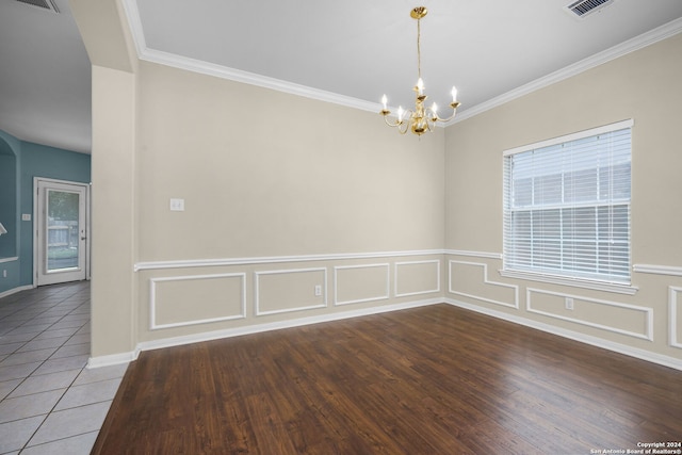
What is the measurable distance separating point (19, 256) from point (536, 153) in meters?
8.46

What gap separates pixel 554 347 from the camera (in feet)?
9.82

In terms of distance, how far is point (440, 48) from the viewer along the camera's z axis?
2871mm

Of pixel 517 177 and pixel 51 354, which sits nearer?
pixel 51 354

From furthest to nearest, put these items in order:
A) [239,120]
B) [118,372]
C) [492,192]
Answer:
[492,192] > [239,120] > [118,372]

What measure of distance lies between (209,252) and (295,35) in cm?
222

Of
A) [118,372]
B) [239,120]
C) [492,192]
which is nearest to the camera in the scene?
[118,372]

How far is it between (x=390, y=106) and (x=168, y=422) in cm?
404

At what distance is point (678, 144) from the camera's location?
2.57 metres

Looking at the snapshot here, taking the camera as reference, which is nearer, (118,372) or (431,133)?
(118,372)

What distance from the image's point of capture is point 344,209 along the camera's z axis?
13.0ft

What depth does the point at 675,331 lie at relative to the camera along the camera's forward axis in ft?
8.38

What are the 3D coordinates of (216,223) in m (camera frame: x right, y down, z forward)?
(-1.30, -0.04, 3.22)

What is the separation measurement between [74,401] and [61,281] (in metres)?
5.86

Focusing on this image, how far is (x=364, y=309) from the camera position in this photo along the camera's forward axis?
411cm

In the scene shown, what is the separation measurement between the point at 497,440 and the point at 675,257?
232cm

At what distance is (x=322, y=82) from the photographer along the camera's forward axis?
3.54 metres

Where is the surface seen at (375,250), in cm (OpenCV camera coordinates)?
(47, 32, 420)

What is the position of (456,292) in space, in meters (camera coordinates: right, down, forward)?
(1.72, 0.97, 4.59)

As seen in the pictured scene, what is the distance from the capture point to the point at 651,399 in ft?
6.87

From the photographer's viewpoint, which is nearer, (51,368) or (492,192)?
(51,368)

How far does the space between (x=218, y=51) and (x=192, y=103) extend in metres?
0.58

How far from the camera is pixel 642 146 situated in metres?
2.77
